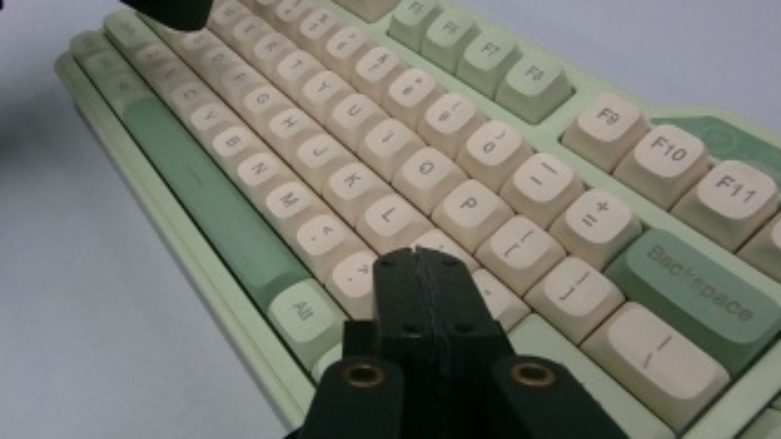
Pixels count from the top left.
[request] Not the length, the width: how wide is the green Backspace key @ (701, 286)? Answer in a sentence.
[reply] To grasp the green Backspace key @ (701, 286), the gripper must open about 18 mm.
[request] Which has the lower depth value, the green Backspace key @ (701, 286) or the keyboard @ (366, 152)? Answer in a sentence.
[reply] In the comparison between the green Backspace key @ (701, 286) and the keyboard @ (366, 152), the closer to the camera is the green Backspace key.
